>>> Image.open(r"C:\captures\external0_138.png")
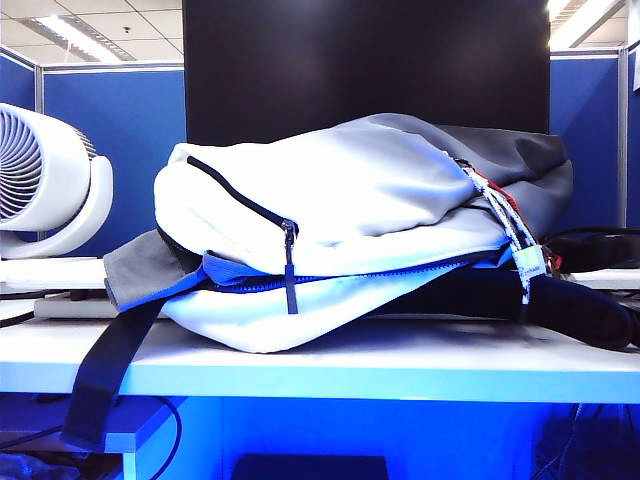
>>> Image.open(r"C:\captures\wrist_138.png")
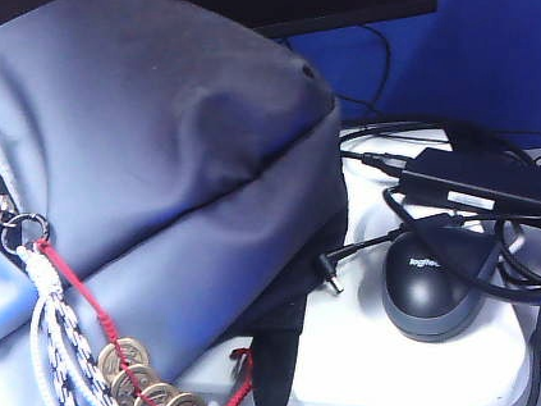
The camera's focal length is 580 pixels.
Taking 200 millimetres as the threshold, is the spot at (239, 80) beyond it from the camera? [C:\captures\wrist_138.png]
yes
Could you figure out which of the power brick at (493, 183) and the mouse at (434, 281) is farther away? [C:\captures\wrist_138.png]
the power brick
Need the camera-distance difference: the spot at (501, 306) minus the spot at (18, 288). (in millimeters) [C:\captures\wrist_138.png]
about 67 millimetres
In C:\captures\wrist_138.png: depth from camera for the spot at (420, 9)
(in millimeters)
about 512 millimetres
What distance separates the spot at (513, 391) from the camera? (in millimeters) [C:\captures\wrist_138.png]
about 295 millimetres
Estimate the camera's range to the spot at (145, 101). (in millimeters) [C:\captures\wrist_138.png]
about 324 millimetres
